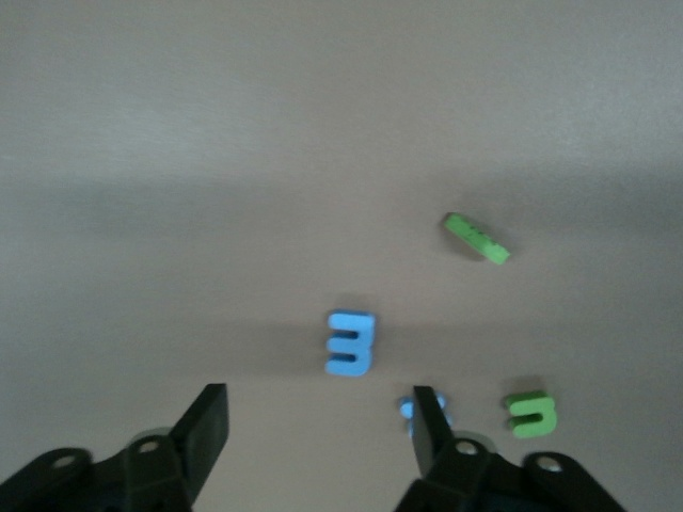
**Determine whether point <359, 241> is positioned at a distance of less than 12 cm from the camera. (Y/N)**
N

**What's the 3D distance point <372, 188> to point <492, 60>? Use cm.**
8.3

**Is point <371, 329> at a shallower depth than point <492, 60>? (Y/N)**
N

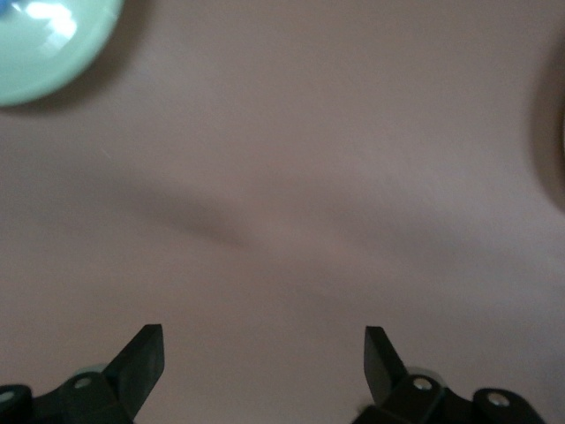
**Determine whether point <522, 363> is positioned at a distance of less than 79 cm from the camera. (Y/N)**
Y

**What's the 3D distance point <324, 141> to point <367, 360>? Use cm.**
16.6

**Is point <338, 187> at a shallower depth than point <367, 360>? (Y/N)**
N

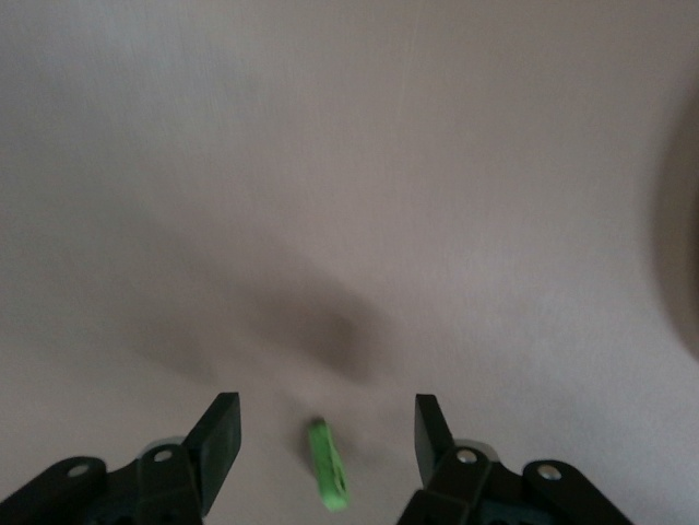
**Determine whether point <184, 474> is positioned at a distance of less than 20 cm from the camera. (Y/N)**
Y

**What's the 3D distance point <469, 184> to point <184, 474>? Use cm.**
14.7

**Is point <552, 412> at a shallower depth than point <476, 457>? (Y/N)**
N

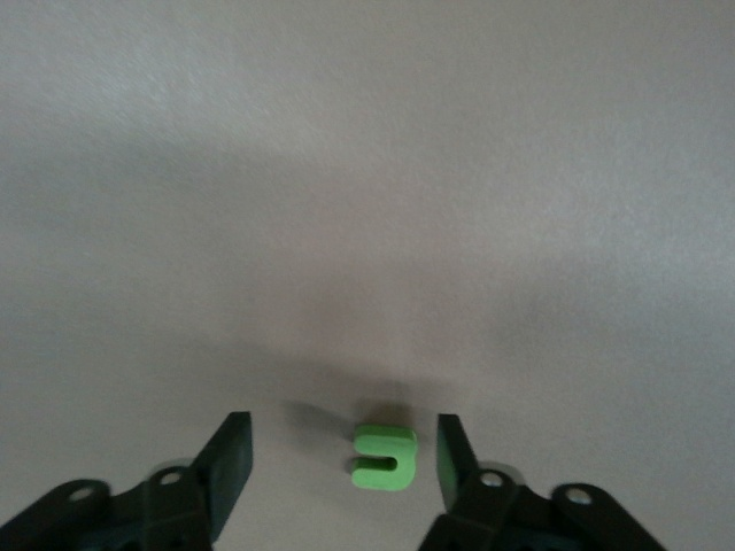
**Determine whether point <334, 341> is positioned at a distance of less than 30 cm from the camera. (Y/N)**
Y

**What's the 3D distance point <346, 471> to point <31, 421>? Use cm.**
12.9

